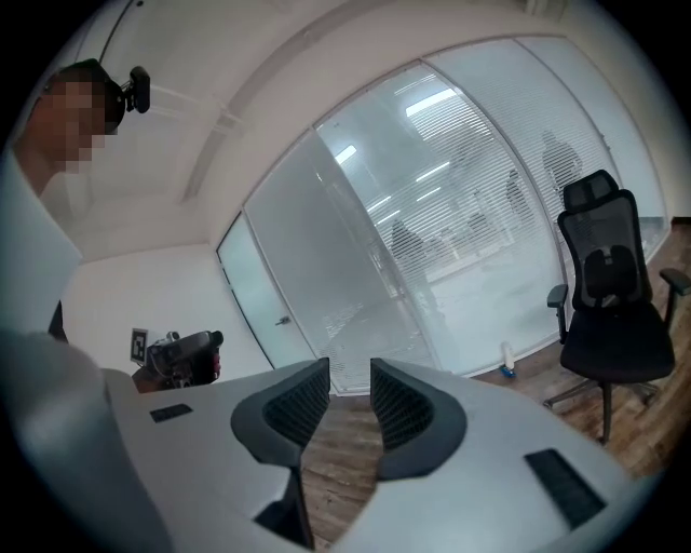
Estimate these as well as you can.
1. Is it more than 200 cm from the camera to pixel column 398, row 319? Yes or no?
no
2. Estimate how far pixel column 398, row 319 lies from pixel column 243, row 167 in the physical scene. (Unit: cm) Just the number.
204
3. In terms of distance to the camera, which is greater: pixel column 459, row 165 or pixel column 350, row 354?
pixel column 350, row 354
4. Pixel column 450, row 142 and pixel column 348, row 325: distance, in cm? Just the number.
140
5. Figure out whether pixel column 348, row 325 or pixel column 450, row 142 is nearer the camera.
pixel column 450, row 142
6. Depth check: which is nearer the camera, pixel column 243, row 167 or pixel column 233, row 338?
pixel column 243, row 167
